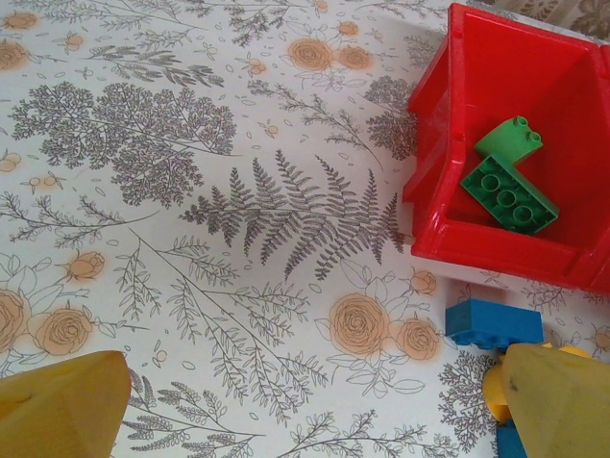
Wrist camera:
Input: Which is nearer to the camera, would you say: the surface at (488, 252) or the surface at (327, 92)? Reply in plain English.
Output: Looking at the surface at (488, 252) and the surface at (327, 92), what sits nearer the lens is the surface at (488, 252).
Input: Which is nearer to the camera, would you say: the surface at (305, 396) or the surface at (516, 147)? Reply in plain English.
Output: Looking at the surface at (305, 396) and the surface at (516, 147), what sits nearer the lens is the surface at (305, 396).
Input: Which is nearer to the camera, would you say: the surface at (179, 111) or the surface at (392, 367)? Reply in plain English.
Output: Looking at the surface at (179, 111) and the surface at (392, 367), what sits nearer the lens is the surface at (392, 367).
